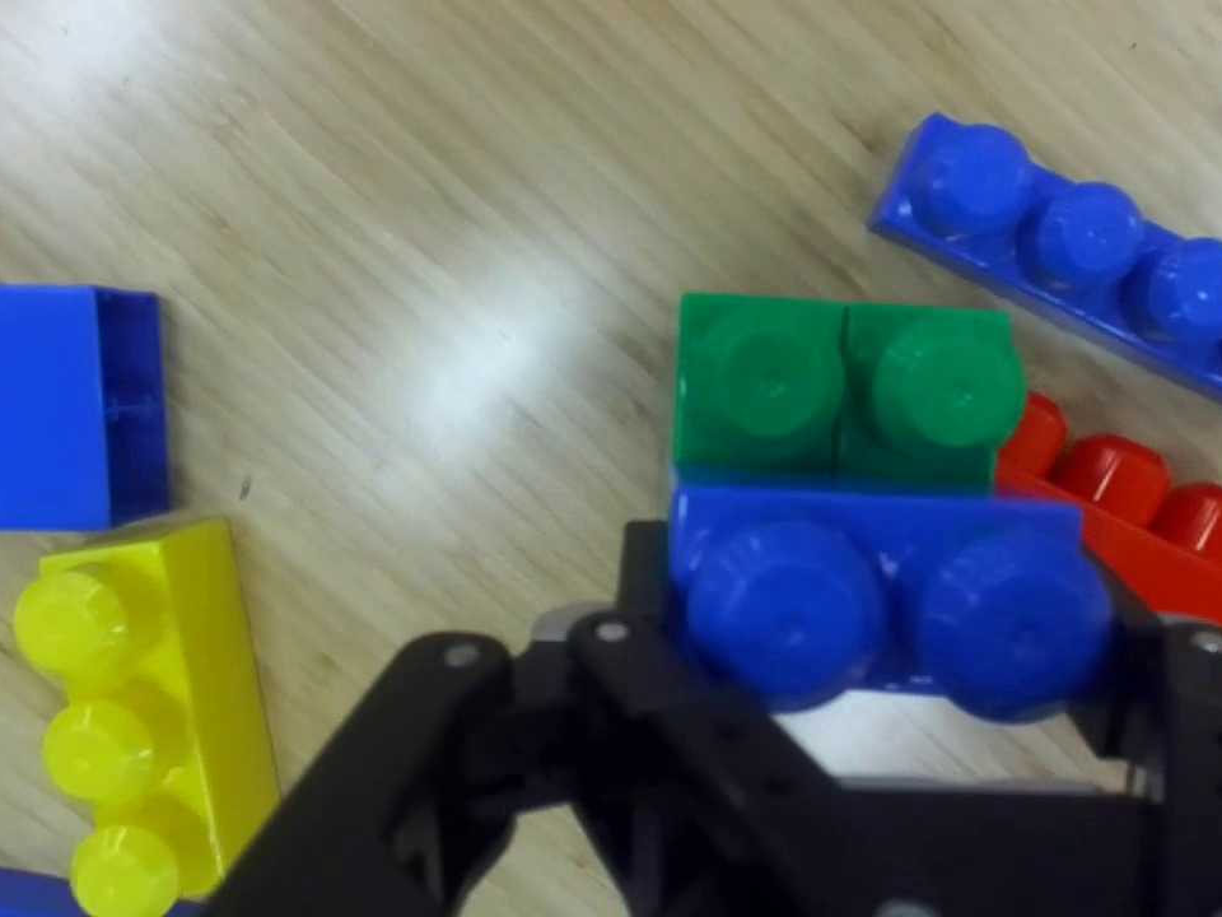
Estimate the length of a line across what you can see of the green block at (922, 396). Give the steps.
Real size ≈ 3.0 cm
Endpoints: (849, 392), (1025, 403)
Size in the image = √((1025 - 849)² + (403 - 392)²) = 176 px
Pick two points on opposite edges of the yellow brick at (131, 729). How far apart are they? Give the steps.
Real size ≈ 6.0 cm
Endpoints: (44, 748), (262, 701)
Size in the image = √((262 - 44)² + (748 - 701)²) = 223 px
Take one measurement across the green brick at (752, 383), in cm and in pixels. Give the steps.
Real size ≈ 2.9 cm
Endpoints: (677, 380), (842, 388)
Size in the image = √((842 - 677)² + (388 - 380)²) = 165 px
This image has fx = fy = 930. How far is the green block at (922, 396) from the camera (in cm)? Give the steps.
Distance = focal length × real size / size in the image = 930 × 3.0 / 176 = 15.9 cm
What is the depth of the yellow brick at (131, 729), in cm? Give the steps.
Distance = focal length × real size / size in the image = 930 × 6.0 / 223 = 25.0 cm
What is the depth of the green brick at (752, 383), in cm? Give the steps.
Distance = focal length × real size / size in the image = 930 × 2.9 / 165 = 16.3 cm
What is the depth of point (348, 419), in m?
0.273
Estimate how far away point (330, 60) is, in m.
0.258
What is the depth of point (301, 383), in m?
0.271
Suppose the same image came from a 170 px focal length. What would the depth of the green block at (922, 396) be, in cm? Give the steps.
Distance = focal length × real size / size in the image = 170 × 3.0 / 176 = 2.9 cm
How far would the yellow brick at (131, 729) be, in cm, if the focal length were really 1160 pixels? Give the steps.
Distance = focal length × real size / size in the image = 1160 × 6.0 / 223 = 31.2 cm
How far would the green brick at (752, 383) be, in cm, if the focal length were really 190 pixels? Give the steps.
Distance = focal length × real size / size in the image = 190 × 2.9 / 165 = 3.3 cm
